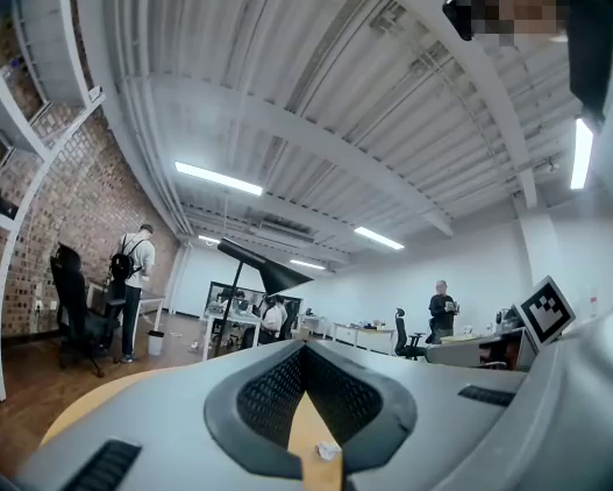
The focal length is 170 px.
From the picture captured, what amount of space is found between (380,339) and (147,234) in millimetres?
5033

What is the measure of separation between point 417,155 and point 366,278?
12.274 ft

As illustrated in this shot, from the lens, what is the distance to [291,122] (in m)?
1.59

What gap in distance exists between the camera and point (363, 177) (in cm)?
197.7

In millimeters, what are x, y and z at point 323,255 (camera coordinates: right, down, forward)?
(533, 303, 5365)

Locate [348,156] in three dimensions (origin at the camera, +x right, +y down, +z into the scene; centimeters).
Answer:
(47.3, -100.9, 185.1)

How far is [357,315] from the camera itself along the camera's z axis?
15.784ft

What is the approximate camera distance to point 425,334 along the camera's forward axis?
2802mm

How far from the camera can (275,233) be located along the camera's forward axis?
13.244 ft

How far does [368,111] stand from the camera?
1.49 meters

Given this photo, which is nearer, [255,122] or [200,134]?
[255,122]

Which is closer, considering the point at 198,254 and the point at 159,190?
the point at 159,190

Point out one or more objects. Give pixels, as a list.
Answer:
- scrap [328,450]

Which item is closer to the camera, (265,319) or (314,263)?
(265,319)

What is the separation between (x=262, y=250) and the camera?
540.6 cm

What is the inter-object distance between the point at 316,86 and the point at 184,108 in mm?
1600

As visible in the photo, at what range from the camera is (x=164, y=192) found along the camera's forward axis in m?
2.82

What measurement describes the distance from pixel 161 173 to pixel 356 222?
3756 millimetres
